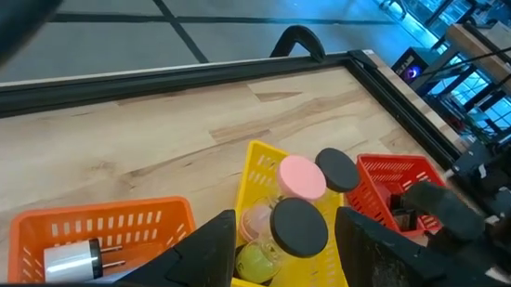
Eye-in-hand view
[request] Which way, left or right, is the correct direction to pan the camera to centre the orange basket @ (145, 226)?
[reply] left
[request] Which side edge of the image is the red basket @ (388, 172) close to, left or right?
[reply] right
